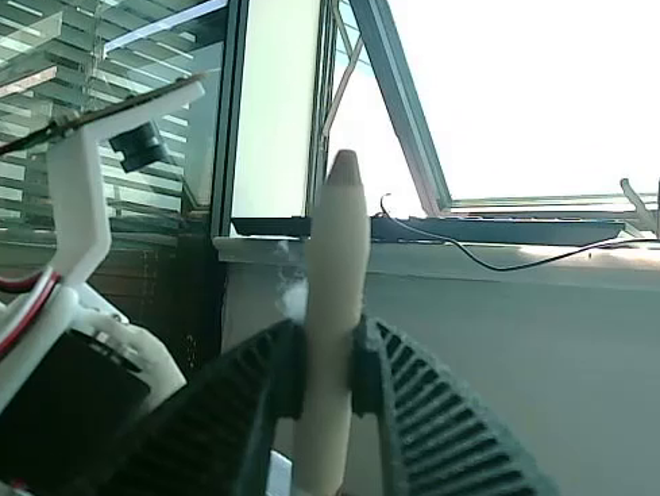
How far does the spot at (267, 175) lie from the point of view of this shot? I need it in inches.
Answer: ~34.1 inches
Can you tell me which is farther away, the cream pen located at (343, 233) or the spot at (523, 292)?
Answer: The spot at (523, 292)
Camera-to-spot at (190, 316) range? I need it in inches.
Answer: ~31.7 inches
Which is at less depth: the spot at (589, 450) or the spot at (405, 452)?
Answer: The spot at (405, 452)
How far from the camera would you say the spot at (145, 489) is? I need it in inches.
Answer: ~3.3 inches
